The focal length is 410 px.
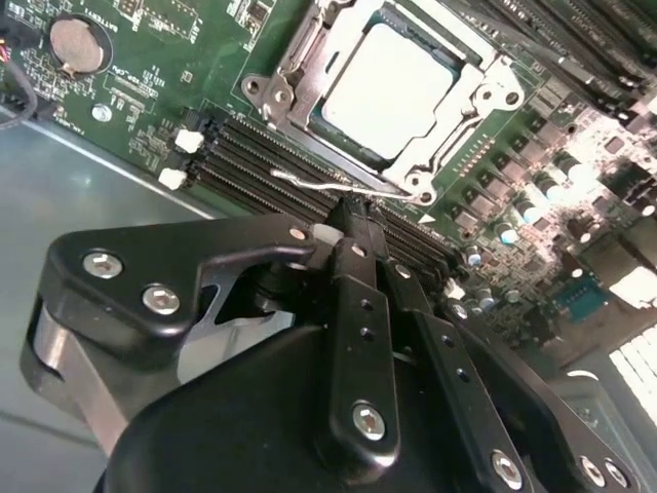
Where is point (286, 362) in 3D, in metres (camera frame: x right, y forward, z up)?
(-0.007, 0.075, -0.022)

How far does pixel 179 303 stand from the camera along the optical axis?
0.232 ft

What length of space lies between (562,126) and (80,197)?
0.220 m

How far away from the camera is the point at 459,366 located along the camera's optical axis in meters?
0.085

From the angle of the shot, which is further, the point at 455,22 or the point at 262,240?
the point at 455,22

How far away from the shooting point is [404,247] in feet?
0.695

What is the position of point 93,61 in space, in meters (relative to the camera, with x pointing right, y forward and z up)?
(-0.094, 0.162, 0.074)

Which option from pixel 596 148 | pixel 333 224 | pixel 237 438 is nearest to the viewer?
pixel 237 438

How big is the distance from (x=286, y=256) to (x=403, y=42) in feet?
0.332

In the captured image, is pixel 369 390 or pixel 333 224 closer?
pixel 369 390

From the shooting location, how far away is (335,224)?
14.7 cm

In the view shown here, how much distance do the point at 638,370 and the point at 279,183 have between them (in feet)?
0.620

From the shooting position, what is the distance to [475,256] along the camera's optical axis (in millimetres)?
206

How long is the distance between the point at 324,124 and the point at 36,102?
118 mm

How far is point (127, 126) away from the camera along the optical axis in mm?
183

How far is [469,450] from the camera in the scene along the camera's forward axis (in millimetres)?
65

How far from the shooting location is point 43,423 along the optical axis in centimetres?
25.7

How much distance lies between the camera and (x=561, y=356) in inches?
8.63

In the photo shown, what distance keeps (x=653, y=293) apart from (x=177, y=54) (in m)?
0.238

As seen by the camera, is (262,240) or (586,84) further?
(586,84)

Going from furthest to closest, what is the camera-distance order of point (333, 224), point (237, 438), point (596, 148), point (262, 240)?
point (596, 148), point (333, 224), point (262, 240), point (237, 438)

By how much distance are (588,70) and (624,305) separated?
4.68 inches

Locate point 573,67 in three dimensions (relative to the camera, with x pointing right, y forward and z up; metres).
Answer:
(0.098, 0.161, 0.071)
